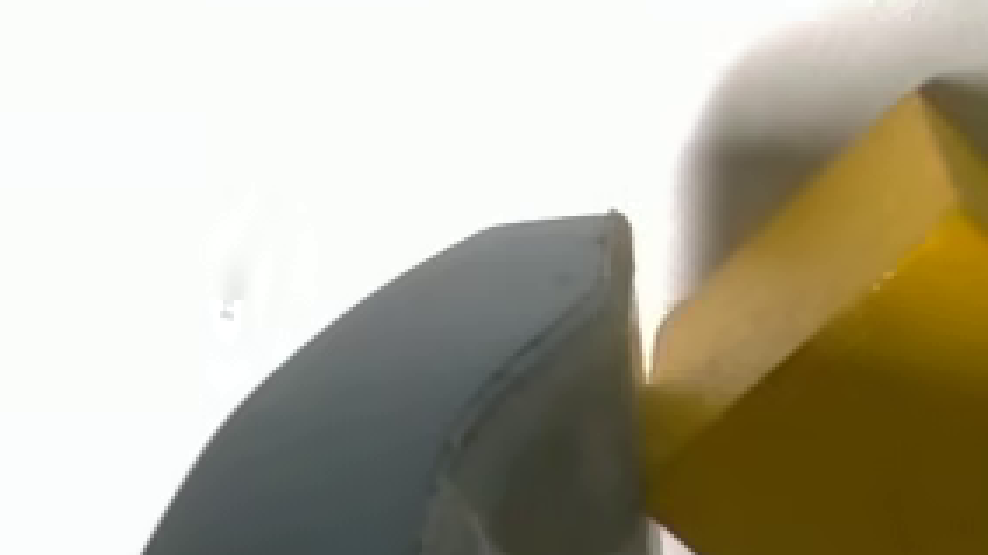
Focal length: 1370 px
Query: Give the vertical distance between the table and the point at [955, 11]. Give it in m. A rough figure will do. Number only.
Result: 0.00
